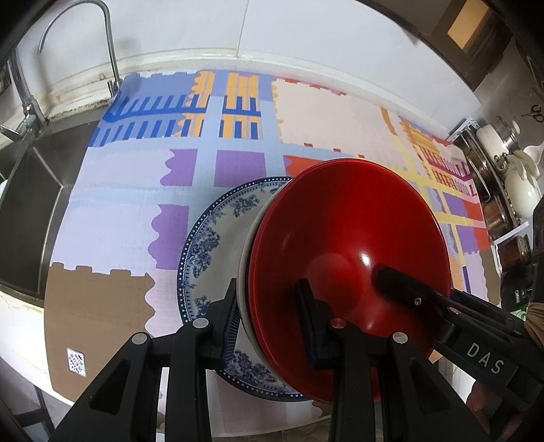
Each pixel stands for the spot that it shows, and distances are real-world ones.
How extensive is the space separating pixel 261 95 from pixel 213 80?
0.099 m

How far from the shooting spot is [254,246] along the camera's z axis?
0.080 metres

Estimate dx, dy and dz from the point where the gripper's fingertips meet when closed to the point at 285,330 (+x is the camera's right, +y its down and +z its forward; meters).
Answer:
(0.009, 0.019, -0.027)

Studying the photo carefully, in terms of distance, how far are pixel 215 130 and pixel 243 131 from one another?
0.130ft

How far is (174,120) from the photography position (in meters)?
0.250

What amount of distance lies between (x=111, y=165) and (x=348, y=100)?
0.455 m

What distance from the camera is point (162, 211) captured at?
0.641ft

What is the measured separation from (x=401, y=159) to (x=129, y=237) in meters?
0.460

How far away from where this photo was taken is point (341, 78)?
35.1cm

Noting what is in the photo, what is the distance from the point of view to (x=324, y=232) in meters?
0.129

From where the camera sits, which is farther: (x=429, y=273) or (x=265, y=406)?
(x=265, y=406)

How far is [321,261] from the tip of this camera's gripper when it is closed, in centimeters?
3.7

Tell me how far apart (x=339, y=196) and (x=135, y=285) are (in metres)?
0.185

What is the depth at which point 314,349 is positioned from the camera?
0.067 m

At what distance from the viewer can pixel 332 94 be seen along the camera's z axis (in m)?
0.358

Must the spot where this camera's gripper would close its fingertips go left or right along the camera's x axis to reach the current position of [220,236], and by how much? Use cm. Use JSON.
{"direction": "left", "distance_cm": 4.2}

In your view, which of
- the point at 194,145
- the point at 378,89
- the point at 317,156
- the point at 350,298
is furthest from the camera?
the point at 378,89

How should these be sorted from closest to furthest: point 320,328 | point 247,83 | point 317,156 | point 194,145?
point 320,328 < point 194,145 < point 317,156 < point 247,83

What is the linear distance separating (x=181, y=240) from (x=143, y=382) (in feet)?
0.509

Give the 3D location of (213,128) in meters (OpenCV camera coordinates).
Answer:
(-0.078, -0.141, 0.257)

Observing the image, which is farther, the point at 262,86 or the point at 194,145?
the point at 262,86

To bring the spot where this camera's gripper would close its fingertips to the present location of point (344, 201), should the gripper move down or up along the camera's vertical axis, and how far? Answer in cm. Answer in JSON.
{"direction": "up", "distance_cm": 5.3}

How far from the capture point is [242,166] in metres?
0.240

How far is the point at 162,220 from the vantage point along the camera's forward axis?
0.191 metres

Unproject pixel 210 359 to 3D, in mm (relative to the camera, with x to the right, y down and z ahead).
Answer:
(-21, 46, 62)

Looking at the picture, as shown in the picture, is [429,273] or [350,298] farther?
[350,298]

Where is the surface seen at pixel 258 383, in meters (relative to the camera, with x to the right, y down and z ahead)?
(-0.009, 0.120, 0.133)
